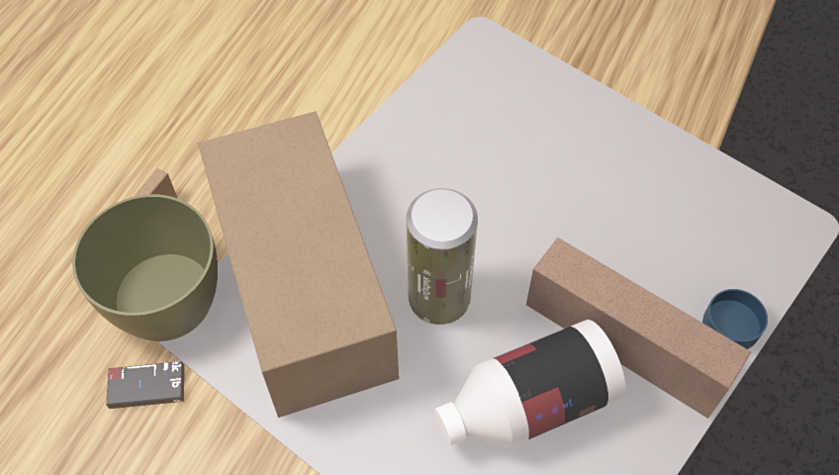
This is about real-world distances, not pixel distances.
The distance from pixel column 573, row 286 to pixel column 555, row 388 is 8.7 cm.
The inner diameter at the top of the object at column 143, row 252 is 10.5 cm.
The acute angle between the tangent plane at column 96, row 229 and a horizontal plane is 88°.
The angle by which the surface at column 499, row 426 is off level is 59°.
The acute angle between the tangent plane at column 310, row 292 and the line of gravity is 90°.
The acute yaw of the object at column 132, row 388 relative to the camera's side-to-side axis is 6°.
